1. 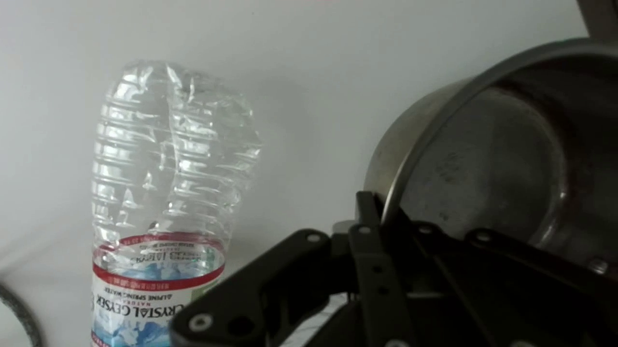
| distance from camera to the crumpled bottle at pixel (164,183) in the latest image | 17.4cm |
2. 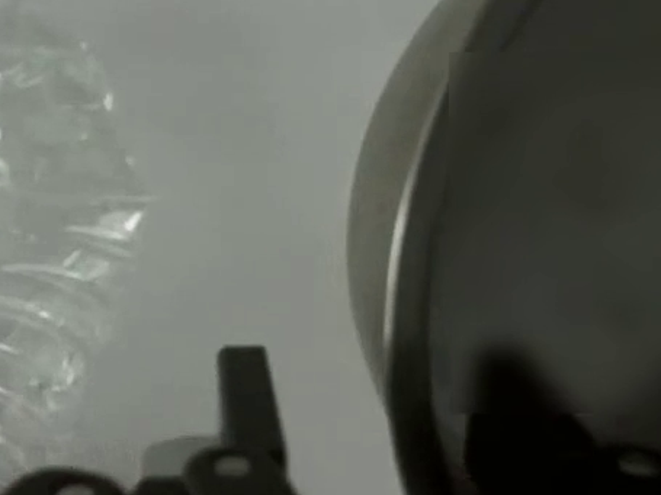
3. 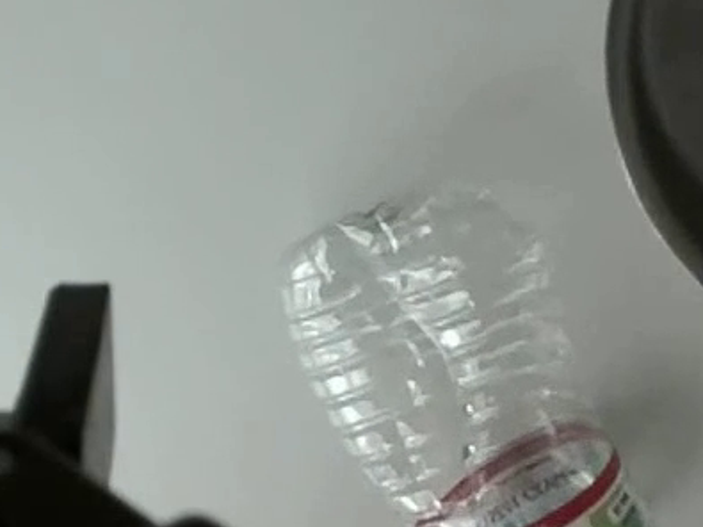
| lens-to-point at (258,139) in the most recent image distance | 40.8cm |
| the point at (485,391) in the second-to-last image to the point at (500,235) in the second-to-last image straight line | 6.0cm |
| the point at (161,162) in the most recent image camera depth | 41.3cm |
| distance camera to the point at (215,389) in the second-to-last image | 21.8cm |
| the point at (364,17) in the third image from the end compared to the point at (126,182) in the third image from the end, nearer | the point at (126,182) in the third image from the end |
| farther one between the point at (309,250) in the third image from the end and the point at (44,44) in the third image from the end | the point at (44,44) in the third image from the end |
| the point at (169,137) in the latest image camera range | 41.1cm |
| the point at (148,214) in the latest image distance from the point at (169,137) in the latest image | 2.7cm |
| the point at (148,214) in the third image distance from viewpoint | 41.8cm |
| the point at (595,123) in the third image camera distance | 39.6cm |
